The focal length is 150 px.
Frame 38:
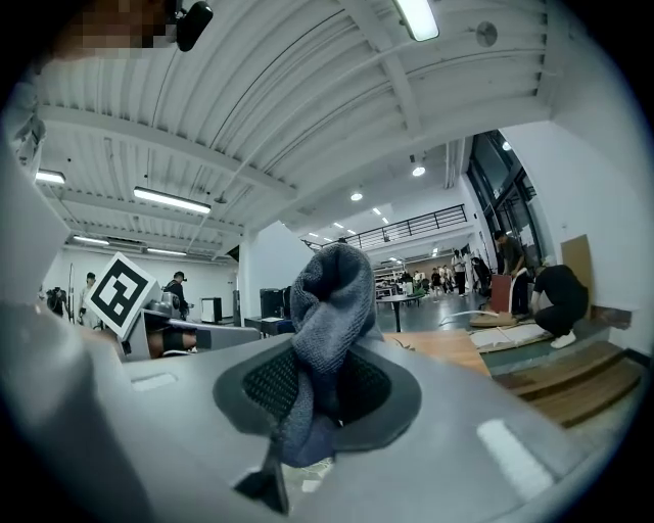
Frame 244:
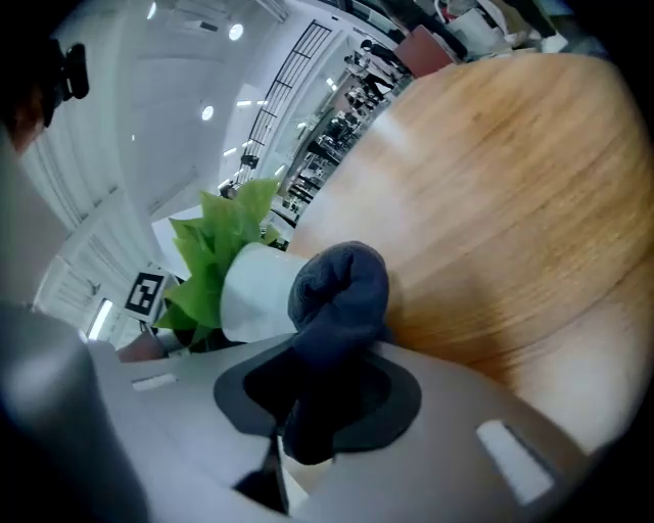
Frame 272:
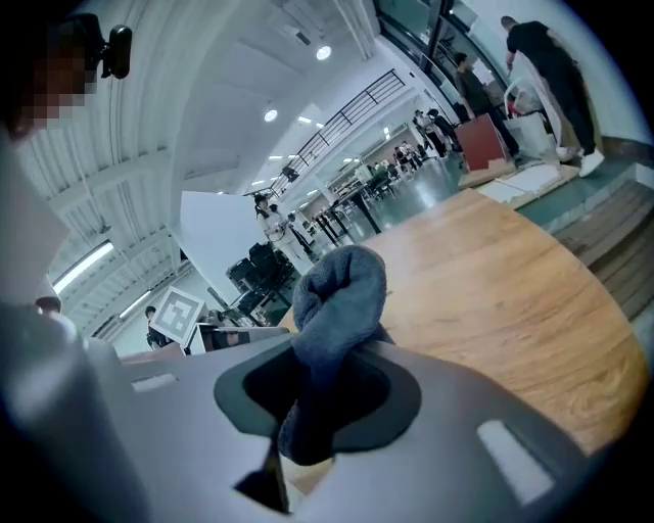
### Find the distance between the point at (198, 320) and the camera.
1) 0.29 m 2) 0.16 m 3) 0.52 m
2

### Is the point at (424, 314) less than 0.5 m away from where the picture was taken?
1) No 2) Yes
2

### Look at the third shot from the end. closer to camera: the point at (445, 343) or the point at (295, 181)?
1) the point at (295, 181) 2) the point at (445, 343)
2

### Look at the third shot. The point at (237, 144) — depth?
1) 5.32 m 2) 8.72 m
1

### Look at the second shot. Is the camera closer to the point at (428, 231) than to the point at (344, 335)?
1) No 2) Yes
1

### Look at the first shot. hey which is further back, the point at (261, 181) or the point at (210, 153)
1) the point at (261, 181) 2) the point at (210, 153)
1

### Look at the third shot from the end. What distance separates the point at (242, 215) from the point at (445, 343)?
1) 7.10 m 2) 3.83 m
2

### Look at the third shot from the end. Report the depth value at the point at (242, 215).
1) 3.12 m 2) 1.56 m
1

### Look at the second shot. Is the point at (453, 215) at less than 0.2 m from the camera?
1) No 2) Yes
2

